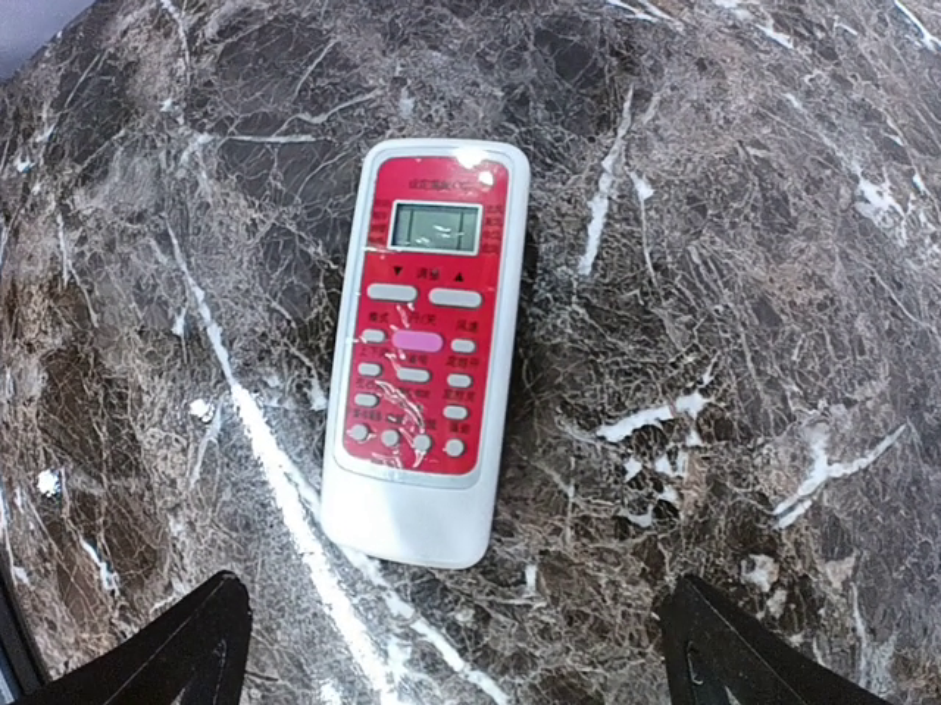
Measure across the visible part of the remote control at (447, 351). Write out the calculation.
Real size ≈ 5.2 cm
Endpoints: (337, 339), (511, 359)
Size in pixels = √((511 - 337)² + (359 - 339)²) = 175 px
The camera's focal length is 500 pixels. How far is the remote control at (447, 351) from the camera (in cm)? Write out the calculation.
Depth = focal length × real size / size in pixels = 500 × 5.2 / 175 = 14.9 cm
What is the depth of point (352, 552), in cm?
16.2
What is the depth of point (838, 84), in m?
0.166
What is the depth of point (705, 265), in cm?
16.2
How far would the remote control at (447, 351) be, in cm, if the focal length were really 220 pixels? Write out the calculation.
Depth = focal length × real size / size in pixels = 220 × 5.2 / 175 = 6.5 cm
